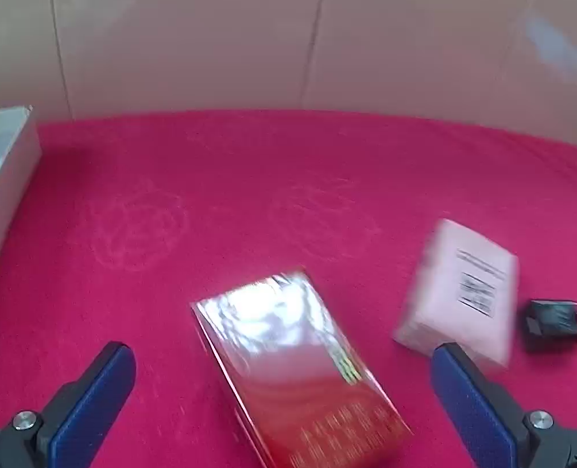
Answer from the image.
Relative to the camera, the point at (386, 65) sits at a depth of 269 mm.
Of the two, the pink packet at (465, 295) and the glossy red box at (305, 386), the one nearest the camera is the glossy red box.
From the camera's viewpoint, the closer of the point at (330, 463) and the point at (500, 213) is the point at (330, 463).
Of the point at (337, 49) and the black charger plug at (552, 326), the more distant from the viewpoint is the point at (337, 49).
The Euclidean distance from the pink packet at (465, 295) to the black charger plug at (552, 326) measures 69 mm.
The estimated distance from the point at (330, 463) to the glossy red box at (305, 386) is 30 mm.
The depth of the point at (381, 259) minus the depth of the point at (194, 408) comes out to 65 mm.
The distance from the camera to the point at (515, 203) is 252 mm.
